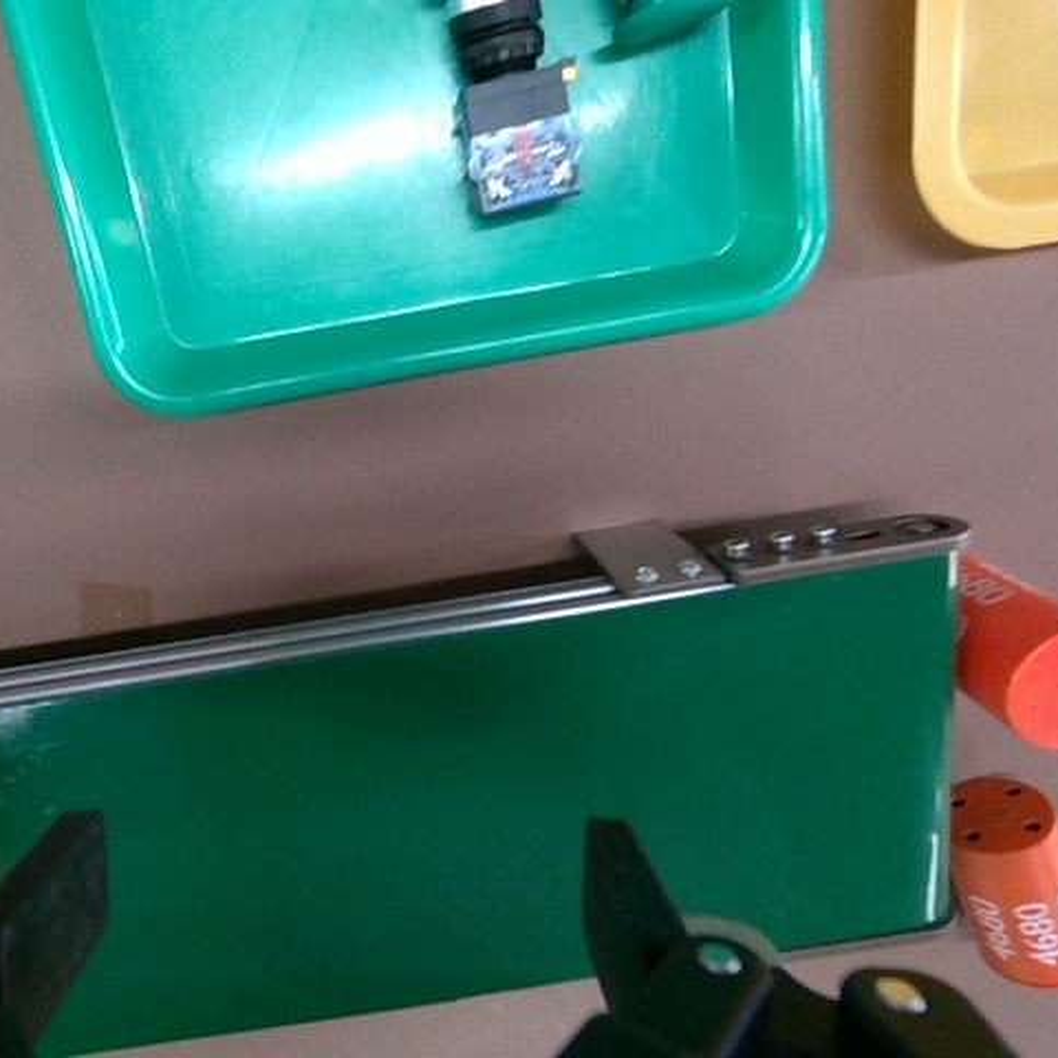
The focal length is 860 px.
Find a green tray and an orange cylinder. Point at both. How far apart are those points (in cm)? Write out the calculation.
Green tray: at (278, 241), depth ≈ 30.5 cm
Orange cylinder: at (1012, 869), depth ≈ 35.3 cm
Difference across the image ≈ 38.6 cm
Depth difference = 35.3 - 30.5 = 4.8 cm
Straight-line distance = √(difference across the image² + depth difference²) = √(38.6² + 4.8²) = 38.9 cm
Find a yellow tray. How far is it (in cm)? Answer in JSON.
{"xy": [1012, 71], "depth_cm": 29.4}
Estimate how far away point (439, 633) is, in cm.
27.5
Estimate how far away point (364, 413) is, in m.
0.324
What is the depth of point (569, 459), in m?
0.331
